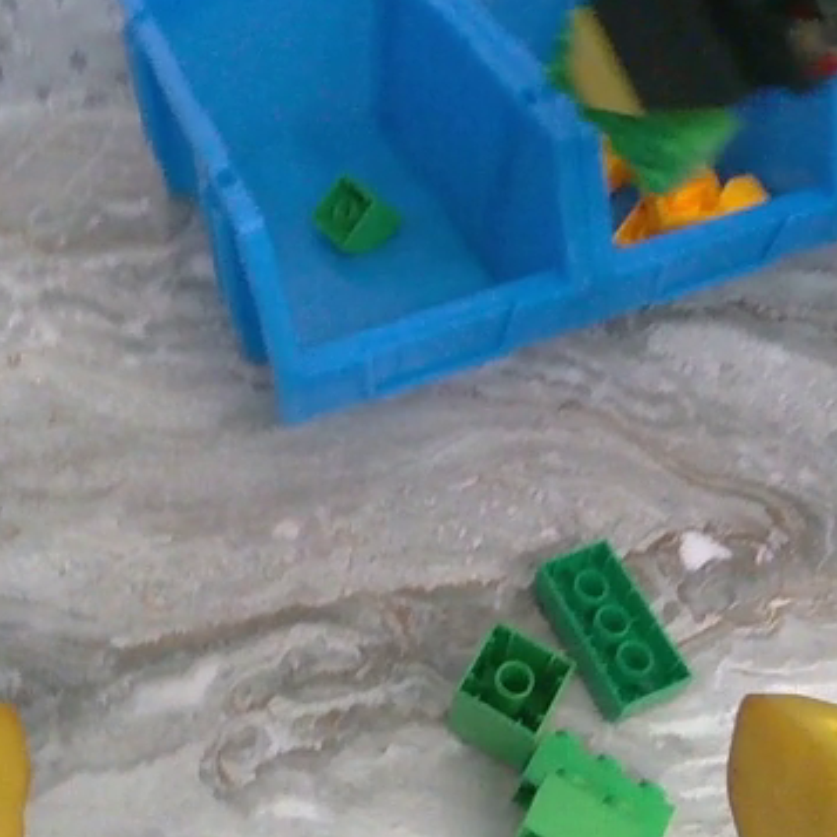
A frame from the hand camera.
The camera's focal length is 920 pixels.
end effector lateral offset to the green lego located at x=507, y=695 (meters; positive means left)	-0.047
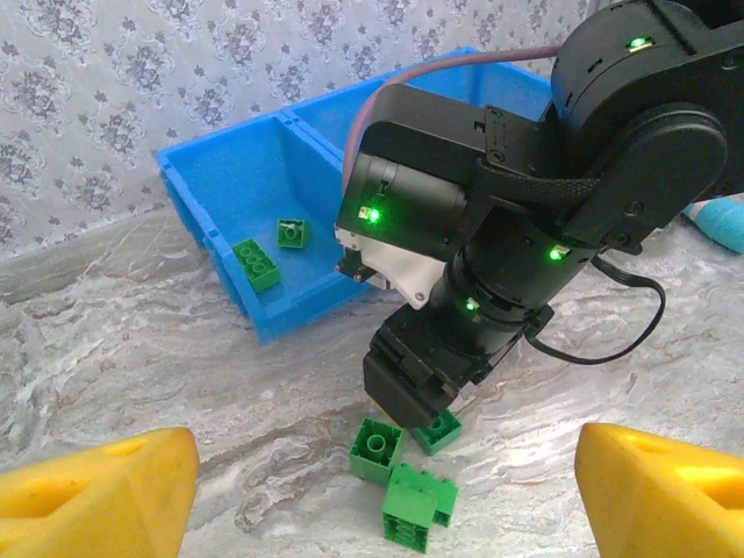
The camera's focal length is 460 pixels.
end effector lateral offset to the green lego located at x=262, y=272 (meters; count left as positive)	0.127
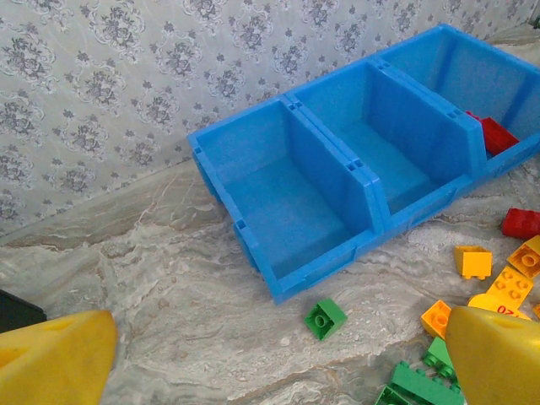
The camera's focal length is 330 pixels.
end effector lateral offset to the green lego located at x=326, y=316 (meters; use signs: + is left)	-0.056
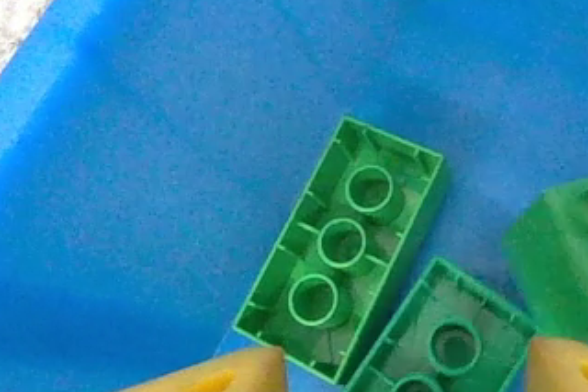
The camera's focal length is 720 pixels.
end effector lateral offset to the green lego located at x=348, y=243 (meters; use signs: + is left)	0.015
